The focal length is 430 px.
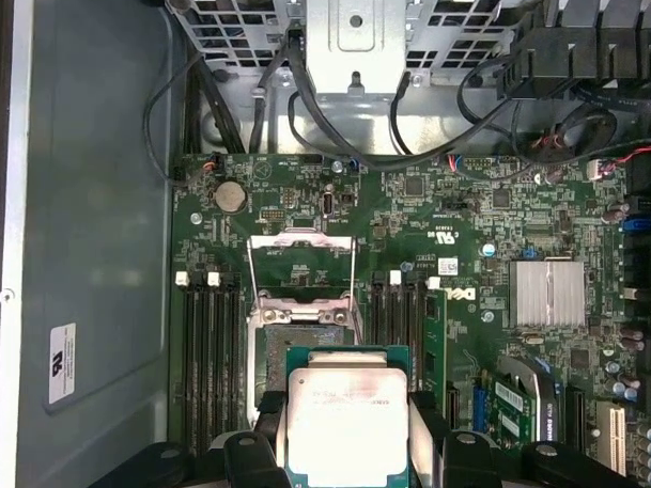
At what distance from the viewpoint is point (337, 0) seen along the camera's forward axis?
0.679ft

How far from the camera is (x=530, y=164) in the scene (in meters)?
0.278

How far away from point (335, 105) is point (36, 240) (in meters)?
0.212

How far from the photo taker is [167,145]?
280 mm

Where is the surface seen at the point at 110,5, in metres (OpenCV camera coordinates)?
(-0.105, -0.117, 0.206)

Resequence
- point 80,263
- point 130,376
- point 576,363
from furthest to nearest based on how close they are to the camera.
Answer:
point 576,363
point 130,376
point 80,263

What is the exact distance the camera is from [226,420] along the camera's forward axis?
27.8 centimetres

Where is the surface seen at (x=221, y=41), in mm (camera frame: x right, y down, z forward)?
(-64, -125, 260)

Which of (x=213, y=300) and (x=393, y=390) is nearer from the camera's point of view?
(x=393, y=390)

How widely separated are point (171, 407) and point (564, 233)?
0.939ft

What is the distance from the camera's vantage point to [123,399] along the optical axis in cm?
22.5

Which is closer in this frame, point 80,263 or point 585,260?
point 80,263

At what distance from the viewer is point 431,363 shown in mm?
260

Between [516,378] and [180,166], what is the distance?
24.4 centimetres

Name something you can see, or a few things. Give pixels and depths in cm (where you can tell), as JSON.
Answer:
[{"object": "cpu", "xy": [347, 416], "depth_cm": 15.0}, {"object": "cover", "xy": [283, 239]}]

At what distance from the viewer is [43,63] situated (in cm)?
14.7

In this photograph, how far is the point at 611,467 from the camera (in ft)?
0.855

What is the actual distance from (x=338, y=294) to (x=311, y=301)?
19mm
